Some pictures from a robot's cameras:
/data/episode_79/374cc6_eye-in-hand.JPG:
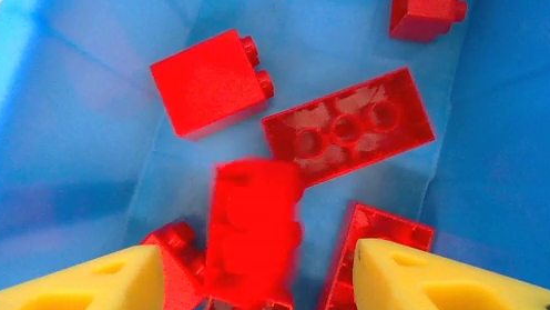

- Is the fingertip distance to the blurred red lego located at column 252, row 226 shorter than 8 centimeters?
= yes
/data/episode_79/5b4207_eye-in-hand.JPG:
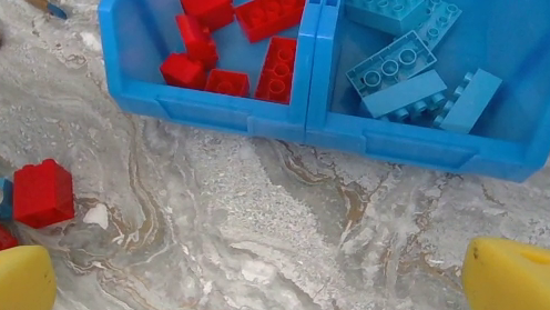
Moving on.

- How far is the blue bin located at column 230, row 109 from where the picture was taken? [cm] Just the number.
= 31.4
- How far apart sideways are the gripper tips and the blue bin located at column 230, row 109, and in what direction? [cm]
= left by 1.7
